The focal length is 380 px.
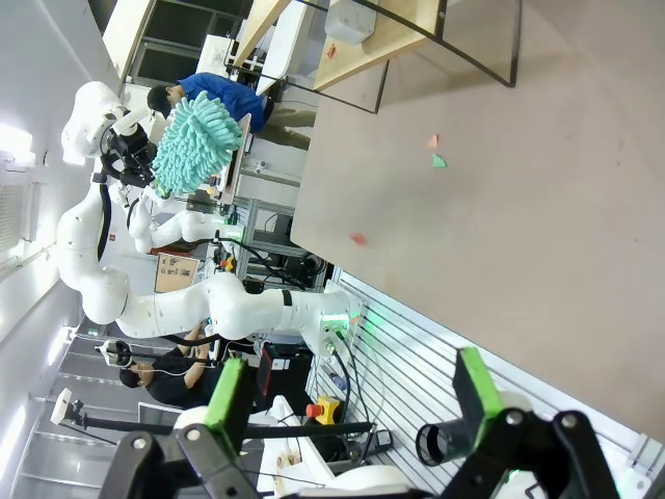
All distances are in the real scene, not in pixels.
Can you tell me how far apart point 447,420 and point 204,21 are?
654.0 centimetres

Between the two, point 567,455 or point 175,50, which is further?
point 175,50

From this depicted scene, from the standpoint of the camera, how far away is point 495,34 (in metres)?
0.497

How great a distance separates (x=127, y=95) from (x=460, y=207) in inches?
253.12

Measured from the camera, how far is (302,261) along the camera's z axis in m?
2.726

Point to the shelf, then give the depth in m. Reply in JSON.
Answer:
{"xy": [380, 47], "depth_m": 0.500}

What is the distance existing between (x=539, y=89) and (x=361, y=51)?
0.982 feet

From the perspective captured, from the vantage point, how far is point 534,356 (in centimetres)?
39.5

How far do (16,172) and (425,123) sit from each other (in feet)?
10.361

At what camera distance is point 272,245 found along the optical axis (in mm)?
2481

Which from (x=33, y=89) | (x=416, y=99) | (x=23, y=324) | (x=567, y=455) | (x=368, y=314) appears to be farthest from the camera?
(x=23, y=324)

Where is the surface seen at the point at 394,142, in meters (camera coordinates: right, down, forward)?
(0.126, -0.234, 0.734)

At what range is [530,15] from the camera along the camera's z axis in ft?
1.407

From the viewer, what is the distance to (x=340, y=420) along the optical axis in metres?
1.009

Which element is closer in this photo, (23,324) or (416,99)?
(416,99)

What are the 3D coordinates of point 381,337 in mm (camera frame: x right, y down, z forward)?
(123, 202, 920)

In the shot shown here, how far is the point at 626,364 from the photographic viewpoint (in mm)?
287

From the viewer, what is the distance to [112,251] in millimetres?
5330
